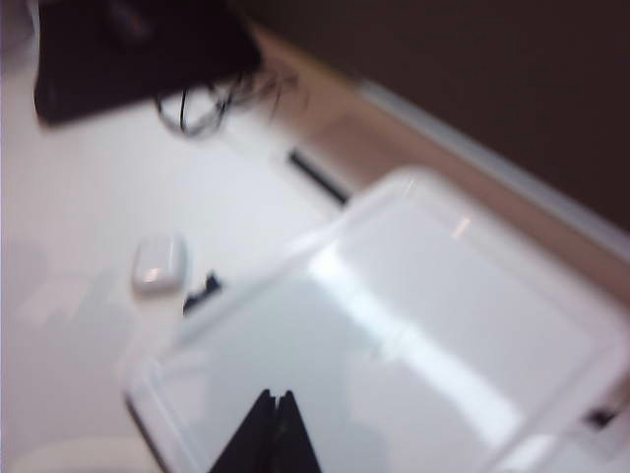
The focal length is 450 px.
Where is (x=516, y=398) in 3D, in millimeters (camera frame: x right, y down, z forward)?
(71, 59, 163)

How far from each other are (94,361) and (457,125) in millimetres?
397

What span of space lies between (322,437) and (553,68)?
0.313m

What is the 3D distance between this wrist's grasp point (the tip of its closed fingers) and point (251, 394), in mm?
81

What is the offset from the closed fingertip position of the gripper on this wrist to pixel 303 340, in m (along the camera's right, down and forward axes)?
(0.002, 0.006, 0.086)

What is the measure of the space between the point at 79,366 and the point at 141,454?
0.094m

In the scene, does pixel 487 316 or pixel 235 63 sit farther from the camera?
pixel 235 63

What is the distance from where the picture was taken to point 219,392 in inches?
6.79

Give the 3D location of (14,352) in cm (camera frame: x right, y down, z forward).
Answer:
(-25.2, 9.6, 36.8)

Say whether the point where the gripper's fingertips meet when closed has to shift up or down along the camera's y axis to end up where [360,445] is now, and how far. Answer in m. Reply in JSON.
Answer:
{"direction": "down", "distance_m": 0.037}

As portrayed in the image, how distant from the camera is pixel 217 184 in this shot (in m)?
0.475

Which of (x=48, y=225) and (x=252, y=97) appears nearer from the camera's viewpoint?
(x=48, y=225)

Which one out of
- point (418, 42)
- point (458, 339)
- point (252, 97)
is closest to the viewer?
point (458, 339)

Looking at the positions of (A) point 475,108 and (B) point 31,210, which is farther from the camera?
(B) point 31,210

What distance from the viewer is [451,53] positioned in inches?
16.04

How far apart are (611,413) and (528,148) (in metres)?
0.222

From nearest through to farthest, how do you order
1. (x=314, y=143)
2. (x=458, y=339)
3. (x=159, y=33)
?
(x=458, y=339) < (x=314, y=143) < (x=159, y=33)

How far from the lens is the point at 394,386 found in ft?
0.554

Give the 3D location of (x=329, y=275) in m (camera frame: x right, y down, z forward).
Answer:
(0.004, 0.018, 0.199)

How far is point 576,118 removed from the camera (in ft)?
1.126

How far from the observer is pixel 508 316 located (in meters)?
0.181

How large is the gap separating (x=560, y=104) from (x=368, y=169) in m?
0.185

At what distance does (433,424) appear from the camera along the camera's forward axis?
0.526ft

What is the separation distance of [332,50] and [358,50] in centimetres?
5.4

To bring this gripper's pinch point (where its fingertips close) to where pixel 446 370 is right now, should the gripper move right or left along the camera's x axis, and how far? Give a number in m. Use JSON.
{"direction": "right", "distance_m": 0.057}

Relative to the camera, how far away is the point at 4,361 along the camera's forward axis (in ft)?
1.193

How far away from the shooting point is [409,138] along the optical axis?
1.626ft
